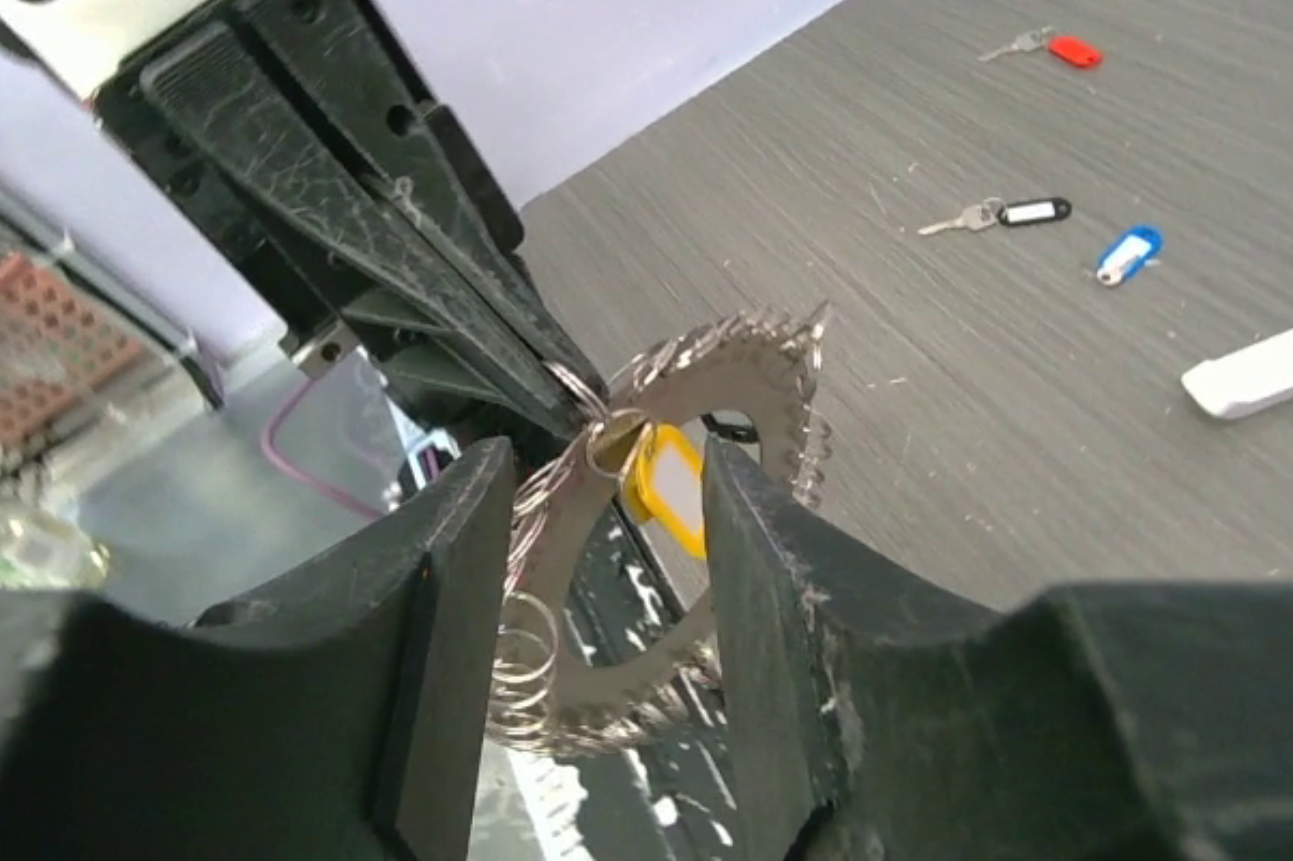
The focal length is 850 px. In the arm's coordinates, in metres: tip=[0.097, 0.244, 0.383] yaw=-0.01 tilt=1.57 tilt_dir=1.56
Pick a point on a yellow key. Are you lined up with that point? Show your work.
Yellow key: at (660, 490)
Where the gripper would land if lowered vertically: (898, 837)
Gap right in the image ~ -0.009 m
Gap up in the image ~ 0.026 m
Image right, in the arm's axes = (cos(yaw), sin(yaw)) = (cos(-0.01), sin(-0.01)) = (1.000, -0.010)
Image up, in the arm's axes = (-sin(yaw), cos(yaw)) = (0.010, 1.000)
Move = gap right * image right + gap up * image up = -0.009 * (1.000, -0.010) + 0.026 * (0.010, 1.000) = (-0.009, 0.026) m
Target = tip + move = (0.097, 0.244) + (-0.009, 0.026) = (0.088, 0.270) m
Distance to move = sqrt((-0.009)**2 + 0.026**2) = 0.028 m
Lined up (within 0.02 m)? 0.028 >= 0.02, so no
